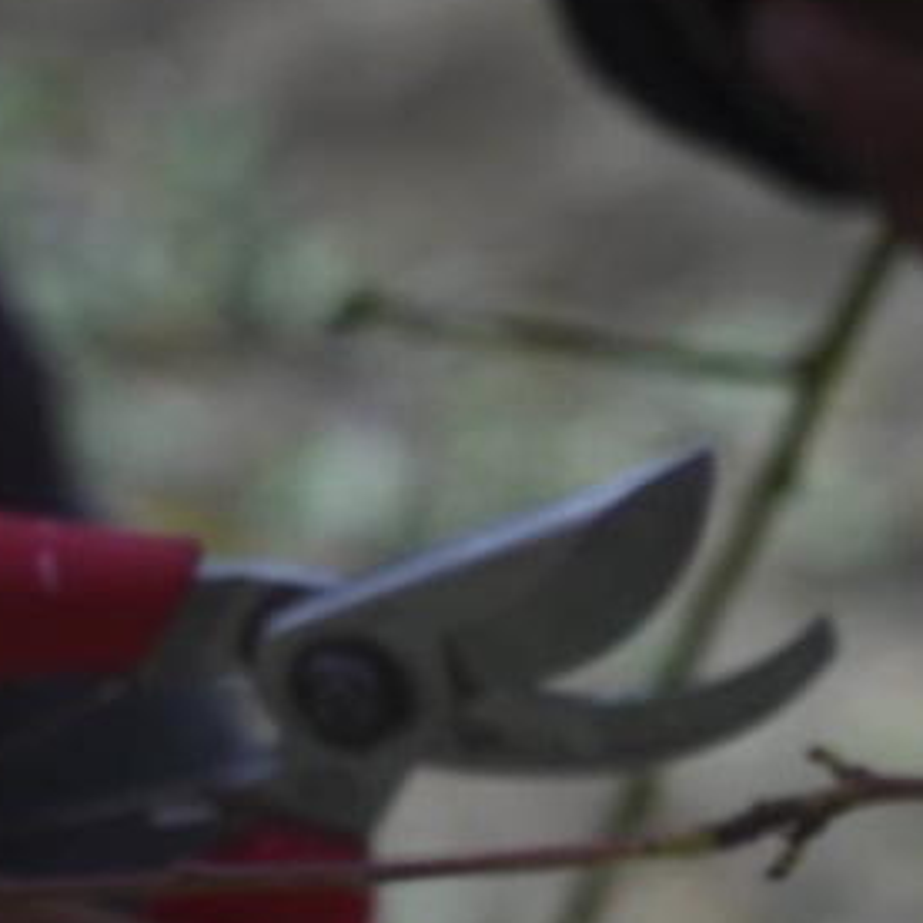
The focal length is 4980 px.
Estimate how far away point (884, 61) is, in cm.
100.0
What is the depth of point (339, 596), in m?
0.76
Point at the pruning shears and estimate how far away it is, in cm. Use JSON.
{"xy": [292, 653], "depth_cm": 76.5}
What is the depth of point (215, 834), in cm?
77.3
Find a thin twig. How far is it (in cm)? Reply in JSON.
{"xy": [623, 851], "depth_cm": 65.2}
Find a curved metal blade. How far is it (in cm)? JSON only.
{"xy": [526, 583], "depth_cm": 75.5}
